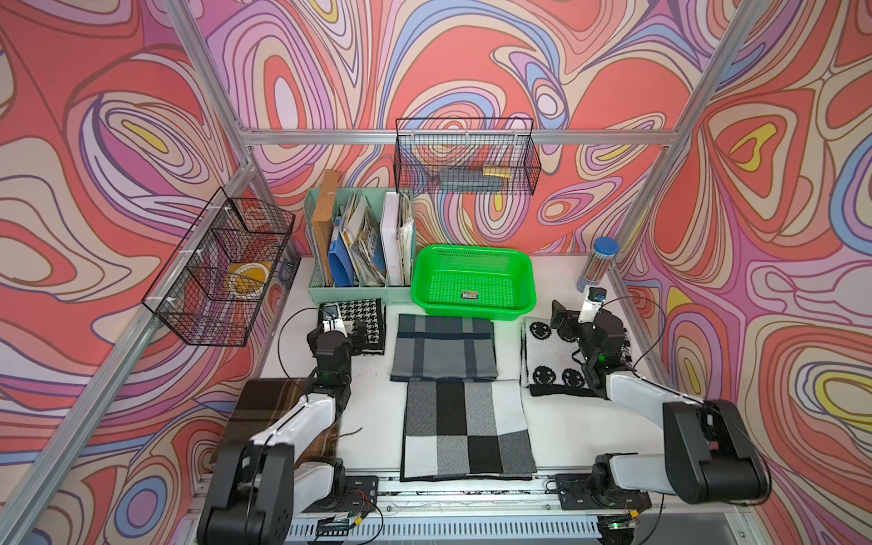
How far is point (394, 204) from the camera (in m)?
0.993
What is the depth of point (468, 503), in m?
0.740
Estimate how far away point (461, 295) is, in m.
1.104
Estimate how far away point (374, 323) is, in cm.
99.7
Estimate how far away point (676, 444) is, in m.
0.453
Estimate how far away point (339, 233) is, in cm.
94.6
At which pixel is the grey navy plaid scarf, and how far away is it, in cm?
(438, 348), 96.6 cm
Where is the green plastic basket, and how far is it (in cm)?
(454, 283), 114.3 cm
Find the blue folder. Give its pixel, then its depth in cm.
(341, 271), 98.4 cm
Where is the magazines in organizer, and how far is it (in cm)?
(363, 235), 98.2 cm
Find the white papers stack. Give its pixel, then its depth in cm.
(396, 221), 95.3 cm
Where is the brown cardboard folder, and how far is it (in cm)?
(325, 216), 86.0 cm
